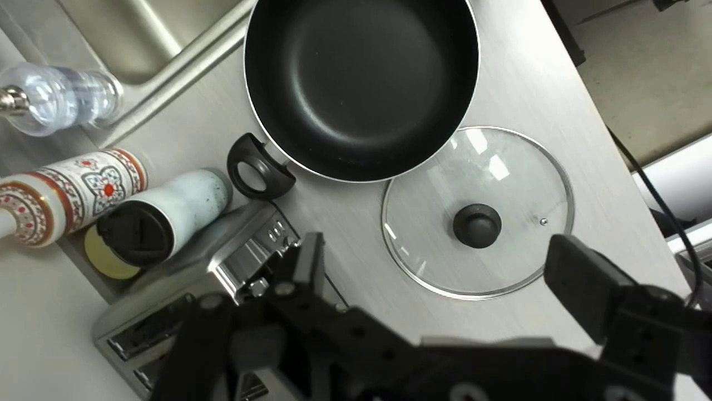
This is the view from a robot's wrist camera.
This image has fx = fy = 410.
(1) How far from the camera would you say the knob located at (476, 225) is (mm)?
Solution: 518 millimetres
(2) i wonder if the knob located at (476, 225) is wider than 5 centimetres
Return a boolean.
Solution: True
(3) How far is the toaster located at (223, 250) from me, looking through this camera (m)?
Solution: 0.481 metres
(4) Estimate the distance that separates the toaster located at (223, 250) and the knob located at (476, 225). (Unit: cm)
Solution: 31.3 centimetres
